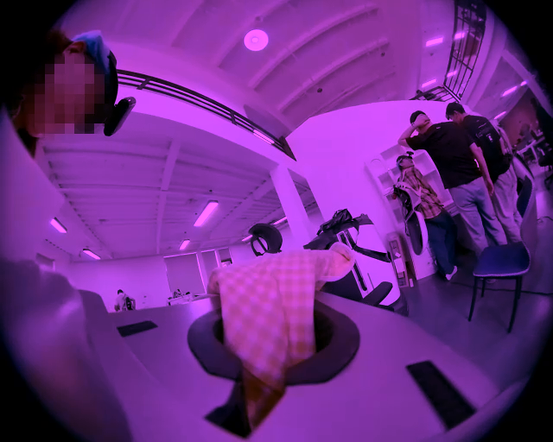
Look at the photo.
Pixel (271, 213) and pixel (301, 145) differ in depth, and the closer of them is pixel (301, 145).
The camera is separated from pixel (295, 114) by 4.47 m.
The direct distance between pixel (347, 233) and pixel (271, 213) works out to 4.04 m.
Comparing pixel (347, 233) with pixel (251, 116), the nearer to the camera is pixel (347, 233).
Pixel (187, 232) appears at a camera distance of 3.78 m.
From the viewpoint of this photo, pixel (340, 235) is 1.09 m away.
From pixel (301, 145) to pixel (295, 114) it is 3.11 m.
